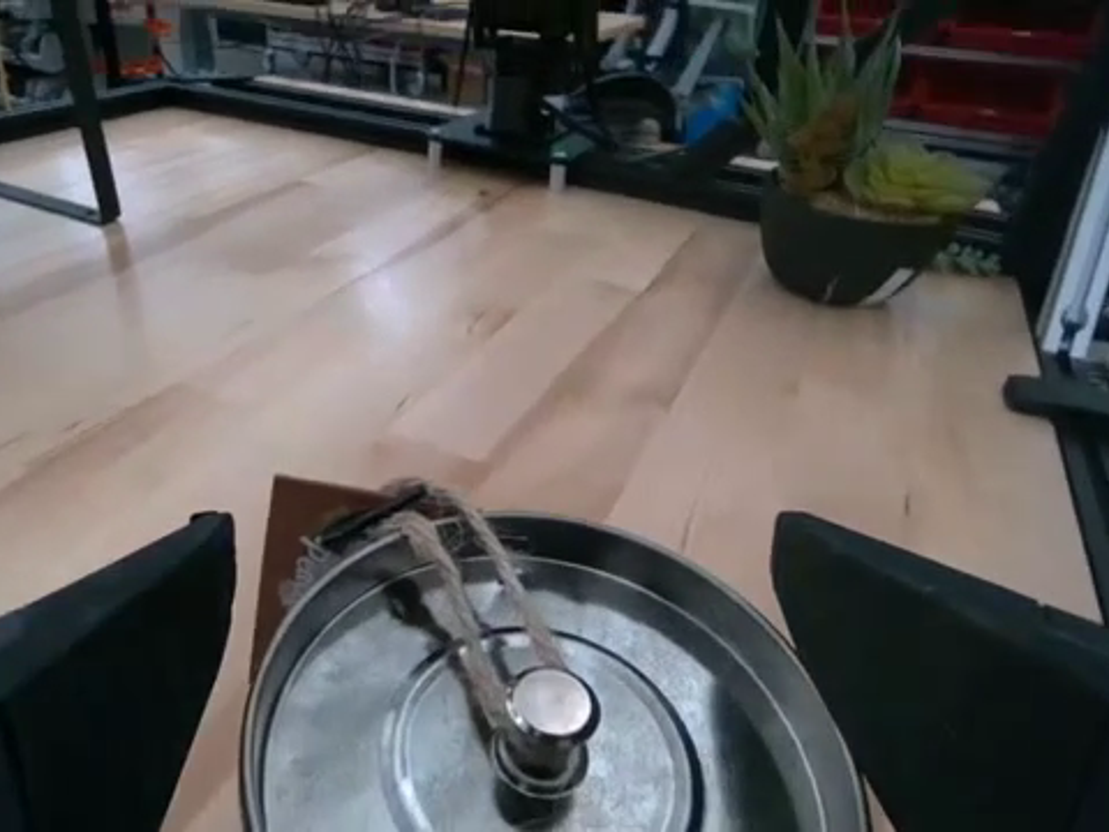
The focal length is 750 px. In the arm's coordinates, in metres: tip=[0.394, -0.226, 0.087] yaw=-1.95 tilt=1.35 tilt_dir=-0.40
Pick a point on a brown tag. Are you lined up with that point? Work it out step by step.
Brown tag: at (308, 504)
Going straight down, the gripper lands at: (511, 566)
Offset right in the picture ≈ -0.032 m
Offset up in the picture ≈ 0.014 m
Picture right, in the arm's axes = (cos(yaw), sin(yaw)) = (cos(-1.95), sin(-1.95)) = (-0.370, -0.929)
Picture up, in the arm's axes = (-sin(yaw), cos(yaw)) = (0.929, -0.370)
Move = offset right · picture right + offset up · picture up = -0.032 · (-0.370, -0.929) + 0.014 · (0.929, -0.370) = (0.025, 0.025) m
Goal = tip + move = (0.394, -0.226) + (0.025, 0.025) = (0.419, -0.201) m
Distance to move = √(0.025² + 0.025²) = 0.035 m
Lined up (within 0.02 m)? 0.035 ≥ 0.02, so no
